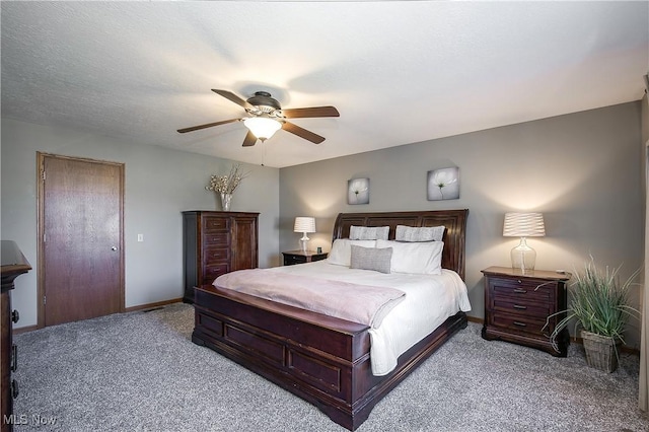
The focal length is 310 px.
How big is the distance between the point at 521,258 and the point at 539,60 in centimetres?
211

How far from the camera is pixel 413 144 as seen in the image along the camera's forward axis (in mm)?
4609

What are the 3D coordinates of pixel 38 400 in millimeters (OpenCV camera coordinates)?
(-2094, 1345, 2234)

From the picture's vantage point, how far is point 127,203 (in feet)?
14.6

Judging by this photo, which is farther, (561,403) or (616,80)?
(616,80)

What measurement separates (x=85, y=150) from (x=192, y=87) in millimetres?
2441

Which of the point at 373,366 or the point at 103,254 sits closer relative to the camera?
the point at 373,366

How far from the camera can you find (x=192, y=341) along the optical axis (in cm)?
330

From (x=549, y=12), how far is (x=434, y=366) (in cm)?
274

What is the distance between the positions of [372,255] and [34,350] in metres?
3.70

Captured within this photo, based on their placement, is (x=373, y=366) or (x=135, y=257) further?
(x=135, y=257)

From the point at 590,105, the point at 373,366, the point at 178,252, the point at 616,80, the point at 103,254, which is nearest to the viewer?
the point at 373,366

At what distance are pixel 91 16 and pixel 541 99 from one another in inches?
146

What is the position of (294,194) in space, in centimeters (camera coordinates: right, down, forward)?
(-62, -45, 632)

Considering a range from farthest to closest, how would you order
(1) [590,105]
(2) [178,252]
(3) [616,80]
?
(2) [178,252]
(1) [590,105]
(3) [616,80]

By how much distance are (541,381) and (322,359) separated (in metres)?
1.85

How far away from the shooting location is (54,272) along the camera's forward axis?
12.7 ft

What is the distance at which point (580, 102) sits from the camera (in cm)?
309

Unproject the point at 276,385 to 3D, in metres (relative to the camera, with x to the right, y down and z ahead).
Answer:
(-0.38, 1.35, 2.43)

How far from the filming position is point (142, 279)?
15.1 feet

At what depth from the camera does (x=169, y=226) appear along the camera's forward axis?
492cm

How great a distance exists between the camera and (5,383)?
133 centimetres

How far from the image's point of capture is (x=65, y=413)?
2.09 meters
